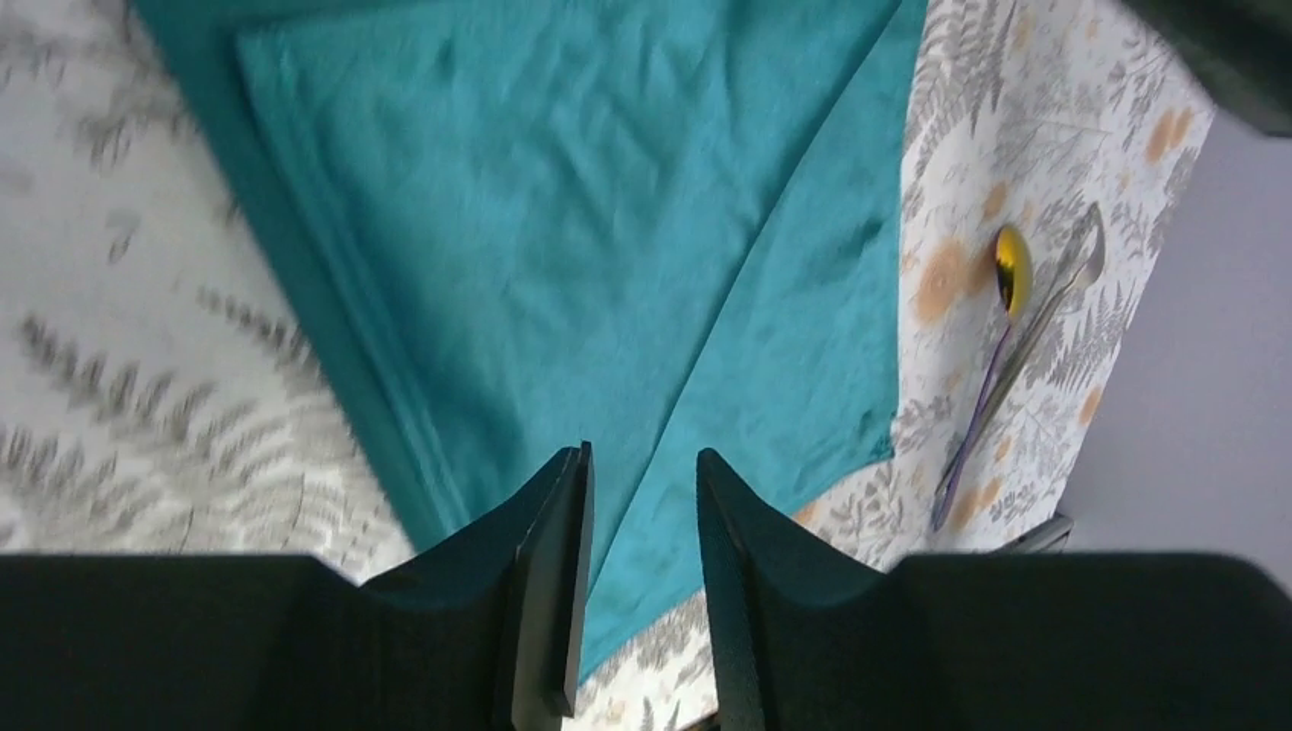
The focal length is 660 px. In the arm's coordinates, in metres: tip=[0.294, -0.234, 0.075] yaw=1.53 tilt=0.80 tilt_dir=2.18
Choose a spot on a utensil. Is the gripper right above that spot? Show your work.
Utensil: at (1010, 244)
Where the gripper would land: (513, 372)
Gap right in the image ≈ 0.305 m
Gap up in the image ≈ -0.006 m, ignoring height (the point only appears above the landing spot because of the viewpoint)
Image right, in the arm's axes = (cos(yaw), sin(yaw)) = (cos(1.53), sin(1.53)) = (0.041, 0.999)
Image up, in the arm's axes = (-sin(yaw), cos(yaw)) = (-0.999, 0.041)
Move = gap right · image right + gap up · image up = 0.305 · (0.041, 0.999) + (-0.006) · (-0.999, 0.041) = (0.018, 0.304) m
New position = tip + move = (0.294, -0.234) + (0.018, 0.304) = (0.312, 0.070) m
Distance to move = √(0.018² + 0.304²) = 0.305 m
Lined up (within 0.02 m)? 0.305 ≥ 0.02, so no
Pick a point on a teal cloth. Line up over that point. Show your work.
Teal cloth: at (576, 181)
Where the gripper would land: (513, 372)
Gap right in the image ≈ 0.024 m
Gap up in the image ≈ 0.052 m
Image right, in the arm's axes = (cos(yaw), sin(yaw)) = (cos(1.53), sin(1.53)) = (0.041, 0.999)
Image up, in the arm's axes = (-sin(yaw), cos(yaw)) = (-0.999, 0.041)
Move = gap right · image right + gap up · image up = 0.024 · (0.041, 0.999) + 0.052 · (-0.999, 0.041) = (-0.051, 0.026) m
New position = tip + move = (0.294, -0.234) + (-0.051, 0.026) = (0.243, -0.208) m
Distance to move = √((-0.051)² + 0.026²) = 0.057 m
Lined up before moving (within 0.02 m)? 0.057 ≥ 0.02, so no
